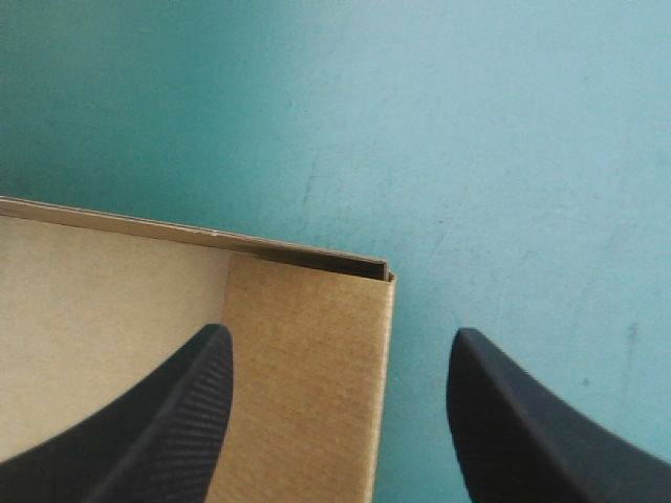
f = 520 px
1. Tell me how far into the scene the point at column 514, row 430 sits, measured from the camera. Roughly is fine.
0.08 m
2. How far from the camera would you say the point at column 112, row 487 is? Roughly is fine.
0.06 m
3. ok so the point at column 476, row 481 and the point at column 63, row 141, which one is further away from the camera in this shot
the point at column 63, row 141
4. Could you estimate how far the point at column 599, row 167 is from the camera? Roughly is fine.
0.30 m
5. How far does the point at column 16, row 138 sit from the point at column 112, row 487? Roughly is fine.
0.31 m
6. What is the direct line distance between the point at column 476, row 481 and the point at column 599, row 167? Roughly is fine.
0.24 m
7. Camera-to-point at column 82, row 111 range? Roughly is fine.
0.31 m
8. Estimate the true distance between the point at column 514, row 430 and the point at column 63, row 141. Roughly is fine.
0.31 m
